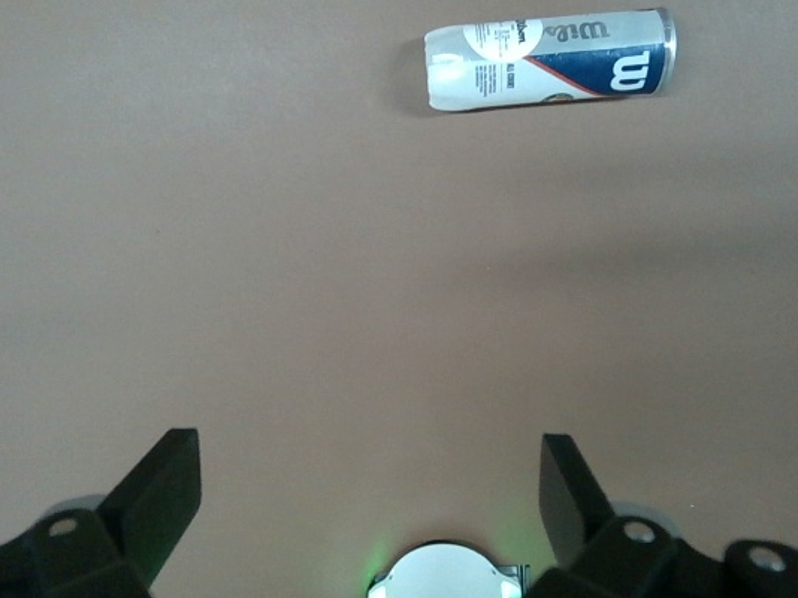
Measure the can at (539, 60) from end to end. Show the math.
Physical size ≈ 21.4 cm
Endpoints: (428, 70), (675, 49)
Apparent size = √((675 − 428)² + (70 − 49)²) = 248 px
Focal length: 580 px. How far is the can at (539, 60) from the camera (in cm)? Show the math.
Distance = focal length × physical size ÷ apparent size = 580 × 21.4 ÷ 248 = 50.0 cm
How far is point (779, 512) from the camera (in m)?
0.682
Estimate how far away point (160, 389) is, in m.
0.665
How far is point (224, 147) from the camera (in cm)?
59.7
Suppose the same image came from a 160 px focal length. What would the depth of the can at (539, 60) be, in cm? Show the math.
Distance = focal length × physical size ÷ apparent size = 160 × 21.4 ÷ 248 = 13.8 cm
